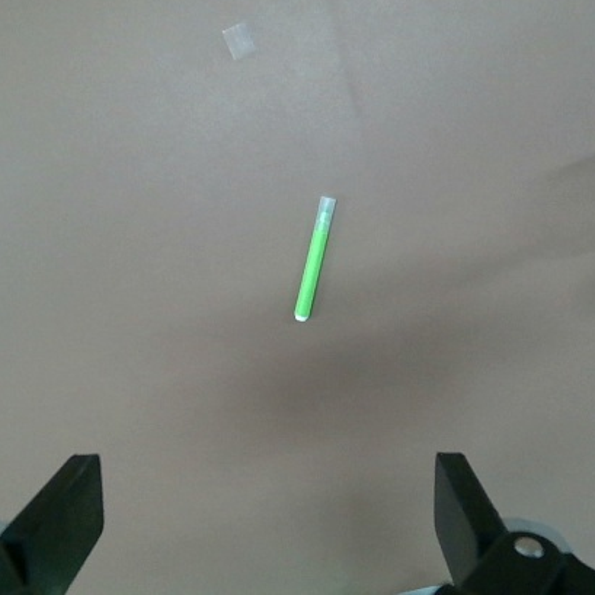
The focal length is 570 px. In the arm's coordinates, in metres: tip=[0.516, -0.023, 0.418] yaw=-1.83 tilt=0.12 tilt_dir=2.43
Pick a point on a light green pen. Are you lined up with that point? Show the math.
Light green pen: pixel (325, 210)
Spot straight below the gripper: (316, 232)
Offset right in the image ≈ 0.010 m
Offset up in the image ≈ 0.022 m
Image right, in the arm's axes = (cos(yaw), sin(yaw)) = (cos(-1.83), sin(-1.83)) = (-0.256, -0.967)
Image up, in the arm's axes = (-sin(yaw), cos(yaw)) = (0.967, -0.256)
Move = offset right * image right + offset up * image up = 0.010 * (-0.256, -0.967) + 0.022 * (0.967, -0.256) = (0.019, -0.015) m
Target = tip + move = (0.516, -0.023) + (0.019, -0.015) = (0.535, -0.038) m
Length of the move = sqrt(0.019^2 + (-0.015)^2) = 0.024 m
Lined up (within 0.02 m)? 0.024 >= 0.02, so no
